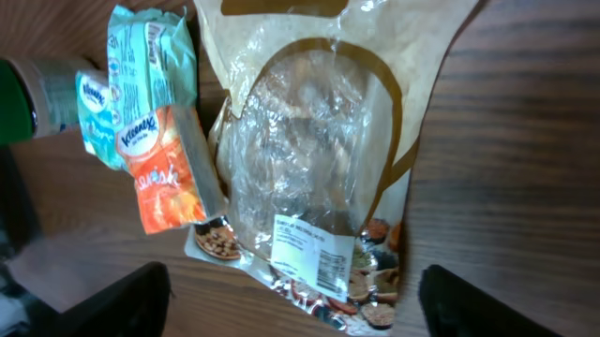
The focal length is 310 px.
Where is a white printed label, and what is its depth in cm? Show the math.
Pixel: (311, 253)
Edge pixels: (273, 245), (349, 270)
Size in the image = sqrt((349 - 273)^2 + (270 - 245)^2) = 80 px
Physical size ≈ 4.6 cm
Distance from the camera = focal length * physical size / size in the image = 310 * 4.6 / 80 = 17.8 cm
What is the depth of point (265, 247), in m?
0.186
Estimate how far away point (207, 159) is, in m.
0.192
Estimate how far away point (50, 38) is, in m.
0.313
